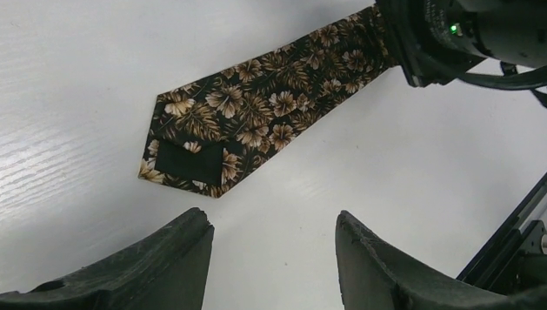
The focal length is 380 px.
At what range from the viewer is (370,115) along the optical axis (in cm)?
36.6

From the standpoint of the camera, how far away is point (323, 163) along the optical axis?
1.064 ft

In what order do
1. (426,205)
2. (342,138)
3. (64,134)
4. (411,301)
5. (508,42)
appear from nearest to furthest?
(411,301) → (508,42) → (64,134) → (342,138) → (426,205)

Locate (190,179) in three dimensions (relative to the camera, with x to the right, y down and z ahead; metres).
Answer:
(-0.055, 0.017, 0.253)

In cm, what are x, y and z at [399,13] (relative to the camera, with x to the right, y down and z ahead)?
(7.6, -8.5, 22.9)

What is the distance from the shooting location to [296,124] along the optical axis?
310 millimetres

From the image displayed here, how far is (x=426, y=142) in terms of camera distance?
0.410 m

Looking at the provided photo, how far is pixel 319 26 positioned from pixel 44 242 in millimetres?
271

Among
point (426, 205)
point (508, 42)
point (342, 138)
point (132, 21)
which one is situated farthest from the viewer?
point (426, 205)

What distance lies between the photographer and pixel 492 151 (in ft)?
1.601

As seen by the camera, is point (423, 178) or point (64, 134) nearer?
point (64, 134)

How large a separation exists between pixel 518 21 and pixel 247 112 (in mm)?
178

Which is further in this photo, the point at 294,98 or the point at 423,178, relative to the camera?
the point at 423,178

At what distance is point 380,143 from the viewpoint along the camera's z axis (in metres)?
0.368

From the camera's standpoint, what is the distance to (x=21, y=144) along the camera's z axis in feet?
0.683

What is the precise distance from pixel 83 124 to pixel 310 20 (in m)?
0.209

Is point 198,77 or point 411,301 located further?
point 198,77

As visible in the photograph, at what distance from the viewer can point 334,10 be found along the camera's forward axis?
1.172 ft

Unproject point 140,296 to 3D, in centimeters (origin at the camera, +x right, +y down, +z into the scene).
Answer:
(-2.8, 3.0, 7.9)

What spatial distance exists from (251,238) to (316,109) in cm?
12.2

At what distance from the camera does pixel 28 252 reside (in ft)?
0.662

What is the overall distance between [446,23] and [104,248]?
231 mm

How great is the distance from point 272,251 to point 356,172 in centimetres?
11.2
